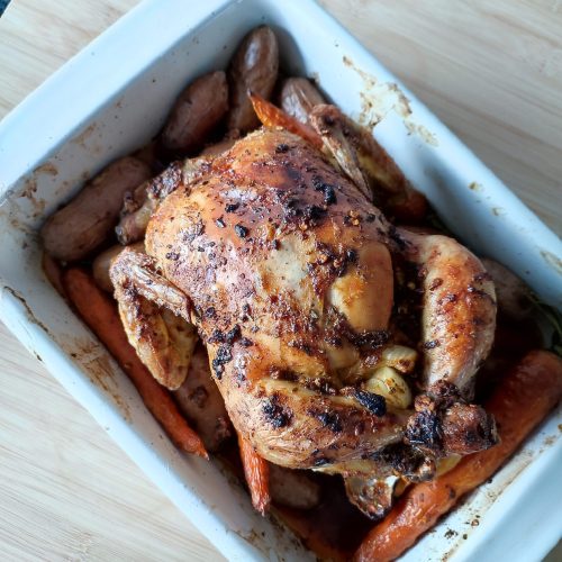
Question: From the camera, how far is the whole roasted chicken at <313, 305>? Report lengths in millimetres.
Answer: 630

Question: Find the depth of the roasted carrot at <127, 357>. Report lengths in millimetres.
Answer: 720

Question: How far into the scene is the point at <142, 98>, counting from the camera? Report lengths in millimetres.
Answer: 709

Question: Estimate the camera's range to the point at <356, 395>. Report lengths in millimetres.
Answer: 623

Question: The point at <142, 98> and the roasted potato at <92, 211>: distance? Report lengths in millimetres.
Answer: 82

